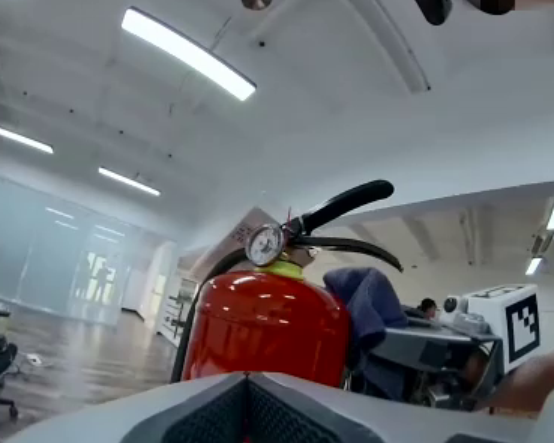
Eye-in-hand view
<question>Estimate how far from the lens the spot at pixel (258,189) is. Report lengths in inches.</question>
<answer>Maybe 138.1 in.</answer>
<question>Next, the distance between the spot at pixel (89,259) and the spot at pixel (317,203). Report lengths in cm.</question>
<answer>It's about 457.3 cm.</answer>
